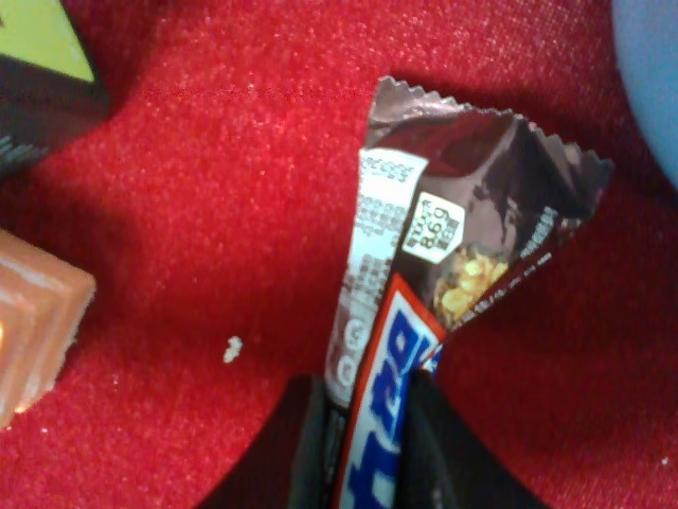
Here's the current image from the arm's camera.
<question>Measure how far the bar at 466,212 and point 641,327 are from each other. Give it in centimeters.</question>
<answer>5.3</answer>
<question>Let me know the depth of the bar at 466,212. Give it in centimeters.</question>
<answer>10.0</answer>
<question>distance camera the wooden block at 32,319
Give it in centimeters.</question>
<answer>10.4</answer>
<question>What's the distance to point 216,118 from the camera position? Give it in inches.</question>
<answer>4.8</answer>
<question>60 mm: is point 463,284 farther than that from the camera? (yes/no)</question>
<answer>yes</answer>
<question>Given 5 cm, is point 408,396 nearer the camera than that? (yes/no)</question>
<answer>no</answer>
